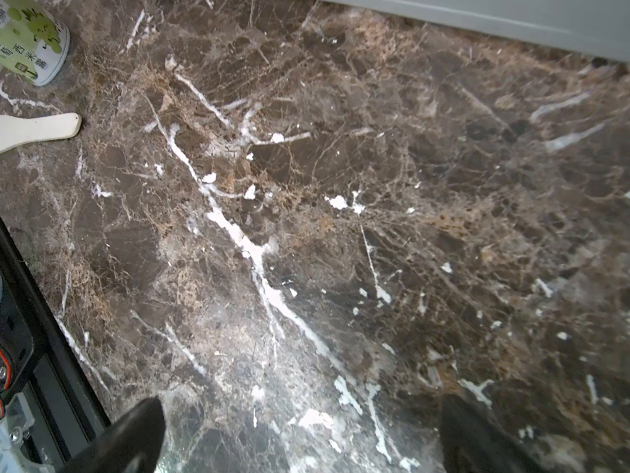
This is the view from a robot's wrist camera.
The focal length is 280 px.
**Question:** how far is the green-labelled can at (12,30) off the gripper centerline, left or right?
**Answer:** Roughly 11.0 in to the left for the green-labelled can at (12,30).

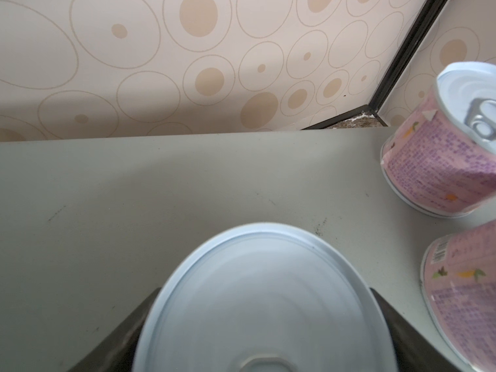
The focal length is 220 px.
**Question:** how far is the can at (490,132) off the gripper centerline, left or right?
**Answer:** Roughly 4.6 in to the right for the can at (490,132).

